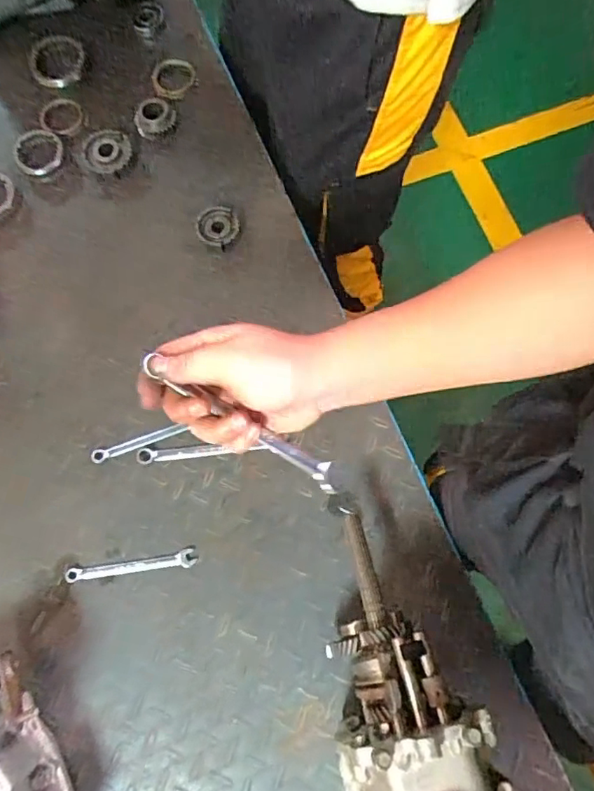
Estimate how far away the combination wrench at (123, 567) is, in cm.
62.8
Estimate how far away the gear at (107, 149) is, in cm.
76.8
